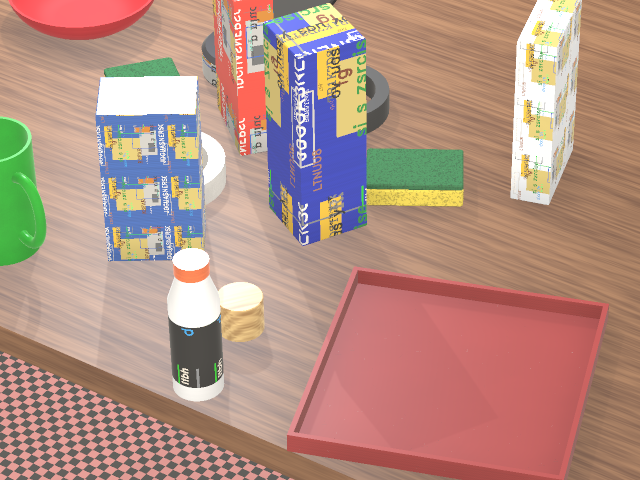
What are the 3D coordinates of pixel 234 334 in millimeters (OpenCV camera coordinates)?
(-74, 82, 2067)

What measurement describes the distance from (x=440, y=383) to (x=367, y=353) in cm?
7.3

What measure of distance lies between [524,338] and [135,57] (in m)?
0.59

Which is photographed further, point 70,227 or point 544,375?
point 70,227

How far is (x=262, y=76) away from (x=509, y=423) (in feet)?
1.50

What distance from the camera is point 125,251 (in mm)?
2159

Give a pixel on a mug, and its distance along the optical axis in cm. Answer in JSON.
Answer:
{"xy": [18, 195], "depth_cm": 212.6}

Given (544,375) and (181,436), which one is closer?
(544,375)

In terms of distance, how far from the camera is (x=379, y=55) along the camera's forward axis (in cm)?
243.1

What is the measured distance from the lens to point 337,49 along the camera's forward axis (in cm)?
207.0

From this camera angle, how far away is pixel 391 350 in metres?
2.06

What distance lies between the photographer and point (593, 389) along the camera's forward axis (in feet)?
6.62

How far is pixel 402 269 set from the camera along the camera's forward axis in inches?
84.66

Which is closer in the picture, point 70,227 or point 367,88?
point 70,227

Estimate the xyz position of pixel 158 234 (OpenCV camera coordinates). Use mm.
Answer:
(-145, -5, 2147)

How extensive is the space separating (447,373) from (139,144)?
336 mm

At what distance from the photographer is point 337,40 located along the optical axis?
207.6cm

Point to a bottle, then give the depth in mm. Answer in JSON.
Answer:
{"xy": [195, 328], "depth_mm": 1963}

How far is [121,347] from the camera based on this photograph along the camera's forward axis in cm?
207.0
